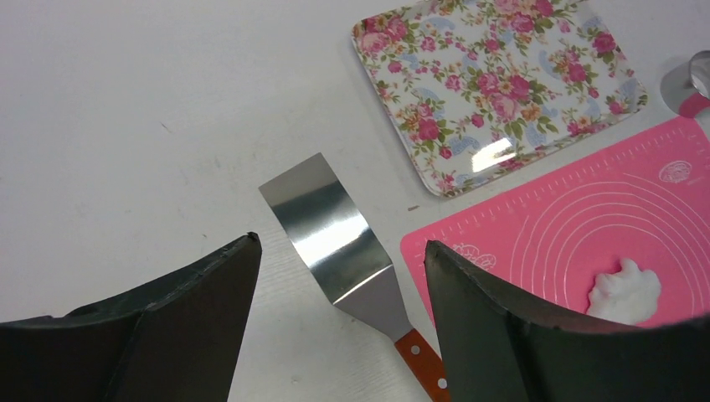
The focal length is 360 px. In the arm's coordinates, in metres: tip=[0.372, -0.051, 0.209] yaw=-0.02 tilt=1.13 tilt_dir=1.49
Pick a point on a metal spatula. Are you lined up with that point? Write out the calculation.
Metal spatula: pixel (336, 243)
Going straight down, the gripper lands at: (321, 273)
Offset right in the image ≈ 0.013 m
Offset up in the image ≈ 0.028 m
Image right, in the arm's axes = (cos(yaw), sin(yaw)) = (cos(-0.02), sin(-0.02)) = (1.000, -0.020)
Image up, in the arm's axes = (-sin(yaw), cos(yaw)) = (0.020, 1.000)
Move = offset right × image right + offset up × image up = 0.013 × (1.000, -0.020) + 0.028 × (0.020, 1.000) = (0.014, 0.028) m
Goal = tip + move = (0.372, -0.051) + (0.014, 0.028) = (0.386, -0.023) m
Distance to move = √(0.014² + 0.028²) = 0.031 m
Lined up (within 0.02 m)? 0.031 ≥ 0.02, so no
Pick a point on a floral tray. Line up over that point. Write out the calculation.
Floral tray: pixel (501, 74)
Going straight down, the gripper lands at: (321, 273)
Offset right in the image ≈ 0.195 m
Offset up in the image ≈ 0.223 m
Image right, in the arm's axes = (cos(yaw), sin(yaw)) = (cos(-0.02), sin(-0.02)) = (1.000, -0.020)
Image up, in the arm's axes = (-sin(yaw), cos(yaw)) = (0.020, 1.000)
Move = offset right × image right + offset up × image up = 0.195 × (1.000, -0.020) + 0.223 × (0.020, 1.000) = (0.199, 0.219) m
Goal = tip + move = (0.372, -0.051) + (0.199, 0.219) = (0.571, 0.168) m
Distance to move = √(0.199² + 0.219²) = 0.296 m
Lined up to begin with (within 0.02 m)? 0.296 ≥ 0.02, so no
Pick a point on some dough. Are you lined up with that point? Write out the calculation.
Dough: pixel (625, 293)
Going straight down, the gripper lands at: (321, 273)
Offset right in the image ≈ 0.294 m
Offset up in the image ≈ -0.016 m
Image right, in the arm's axes = (cos(yaw), sin(yaw)) = (cos(-0.02), sin(-0.02)) = (1.000, -0.020)
Image up, in the arm's axes = (-sin(yaw), cos(yaw)) = (0.020, 1.000)
Move = offset right × image right + offset up × image up = 0.294 × (1.000, -0.020) + (-0.016) × (0.020, 1.000) = (0.294, -0.022) m
Goal = tip + move = (0.372, -0.051) + (0.294, -0.022) = (0.666, -0.073) m
Distance to move = √(0.294² + (-0.022)²) = 0.295 m
Lined up (within 0.02 m)? 0.295 ≥ 0.02, so no
